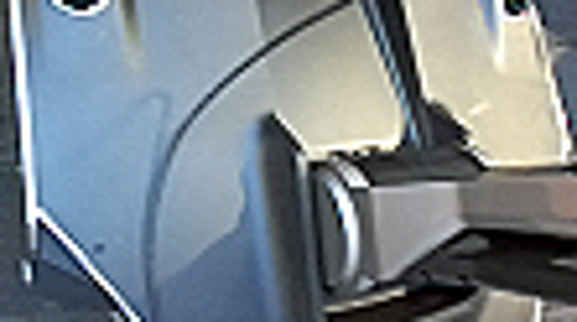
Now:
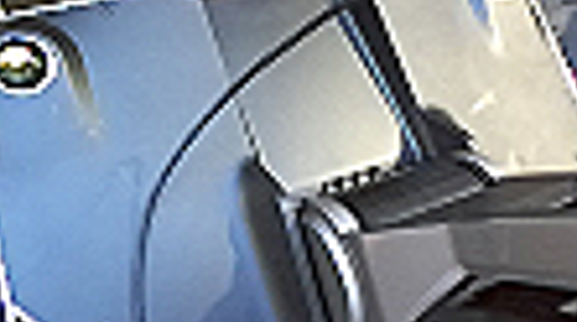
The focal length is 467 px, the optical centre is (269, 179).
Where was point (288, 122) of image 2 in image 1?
[307, 91]
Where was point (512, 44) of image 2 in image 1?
[512, 61]
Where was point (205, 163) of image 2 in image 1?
[230, 111]
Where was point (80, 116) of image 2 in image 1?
[124, 45]
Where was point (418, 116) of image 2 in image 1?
[422, 107]
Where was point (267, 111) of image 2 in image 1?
[290, 77]
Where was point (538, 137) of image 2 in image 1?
[521, 149]
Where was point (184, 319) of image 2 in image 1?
[190, 250]
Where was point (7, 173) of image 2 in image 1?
[51, 83]
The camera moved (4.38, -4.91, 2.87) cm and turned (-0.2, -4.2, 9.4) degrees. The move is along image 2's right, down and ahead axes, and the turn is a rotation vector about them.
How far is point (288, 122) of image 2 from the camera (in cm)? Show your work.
In image 1: (307, 91)
Lens distortion: small
Without the rotation = (307, 91) rotated by (0.2, 4.2, -9.4) degrees = (326, 81)
Shift in y = 81 - 122 = -41 px
Pixels from centre = 81 - 179 = -98 px
Depth = (focal length * move down - pixels from centre * move ahead) / shift = (467 * (-4.91) - (-98) * 2.87) / (-41) = (-2292.97 - (-281.26)) / (-41) = -2011.71 / (-41) = 49.1 cm
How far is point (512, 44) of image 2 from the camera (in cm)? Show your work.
In image 1: (512, 61)
Lens distortion: small
Without the rotation = (512, 61) rotated by (0.2, 4.2, -9.4) degrees = (533, 12)
Shift in y = 12 - 44 = -32 px
Pixels from centre = 12 - 179 = -167 px
Depth = (focal length * move down - pixels from centre * move ahead) / shift = (467 * (-4.91) - (-167) * 2.87) / (-32) = (-2292.97 - (-479.29)) / (-32) = -1813.68 / (-32) = 56.7 cm
